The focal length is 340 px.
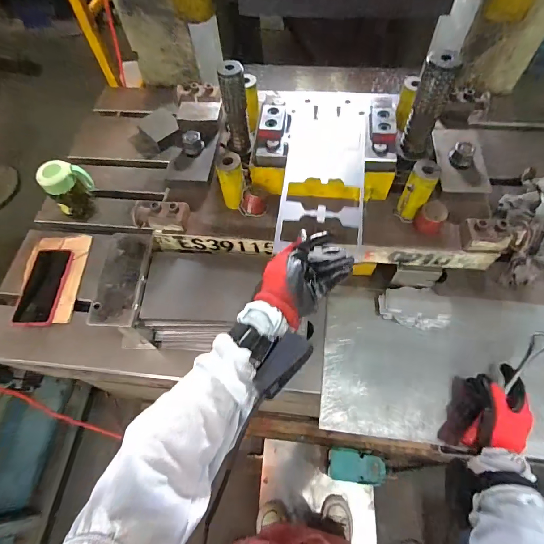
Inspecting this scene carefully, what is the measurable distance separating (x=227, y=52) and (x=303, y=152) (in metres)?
1.464

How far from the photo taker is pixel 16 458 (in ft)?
3.700

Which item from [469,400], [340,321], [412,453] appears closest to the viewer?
[469,400]

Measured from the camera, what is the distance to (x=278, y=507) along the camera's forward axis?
1.190 metres

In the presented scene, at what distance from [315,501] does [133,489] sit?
116.6 centimetres

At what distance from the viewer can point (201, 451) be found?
321mm

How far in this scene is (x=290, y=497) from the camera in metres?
1.221

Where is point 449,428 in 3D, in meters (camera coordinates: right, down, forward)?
(0.278, 0.246, 0.540)

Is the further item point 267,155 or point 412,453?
point 412,453

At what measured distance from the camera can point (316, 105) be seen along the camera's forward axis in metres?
0.604

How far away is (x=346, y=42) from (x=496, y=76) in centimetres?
121.0

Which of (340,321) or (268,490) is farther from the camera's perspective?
(268,490)

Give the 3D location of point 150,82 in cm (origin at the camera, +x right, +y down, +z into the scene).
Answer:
(-36.3, -56.7, 103.1)

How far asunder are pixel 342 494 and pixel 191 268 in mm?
1059

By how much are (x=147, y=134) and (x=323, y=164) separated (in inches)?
22.12

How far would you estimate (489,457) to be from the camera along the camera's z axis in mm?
447

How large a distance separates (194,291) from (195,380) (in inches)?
11.32

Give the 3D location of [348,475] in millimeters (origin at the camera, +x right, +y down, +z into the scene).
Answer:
(251, 671, 1135)

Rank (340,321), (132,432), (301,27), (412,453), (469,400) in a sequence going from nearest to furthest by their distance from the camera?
(132,432) < (469,400) < (340,321) < (412,453) < (301,27)

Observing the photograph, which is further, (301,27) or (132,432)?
(301,27)

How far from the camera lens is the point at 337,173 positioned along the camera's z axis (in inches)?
20.44

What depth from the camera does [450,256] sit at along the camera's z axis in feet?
1.854

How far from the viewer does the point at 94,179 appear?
76.0 cm
